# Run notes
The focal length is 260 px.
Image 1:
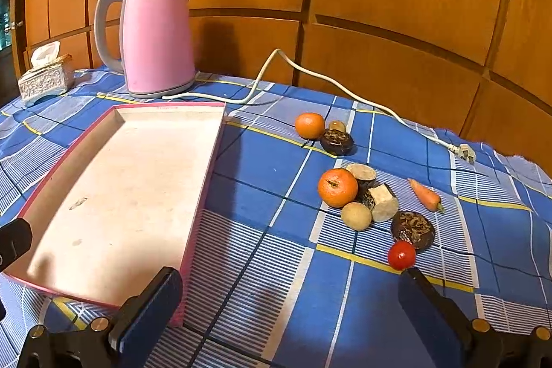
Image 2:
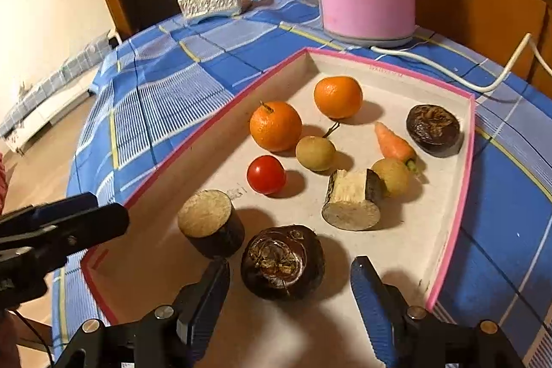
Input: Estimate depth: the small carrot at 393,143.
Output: approx. 0.176 m
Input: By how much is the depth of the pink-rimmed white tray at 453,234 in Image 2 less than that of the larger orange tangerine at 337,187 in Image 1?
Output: 0.128 m
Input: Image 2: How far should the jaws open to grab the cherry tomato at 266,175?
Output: approx. 0.025 m
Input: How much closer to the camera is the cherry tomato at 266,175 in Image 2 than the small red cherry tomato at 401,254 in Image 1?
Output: 0.035 m
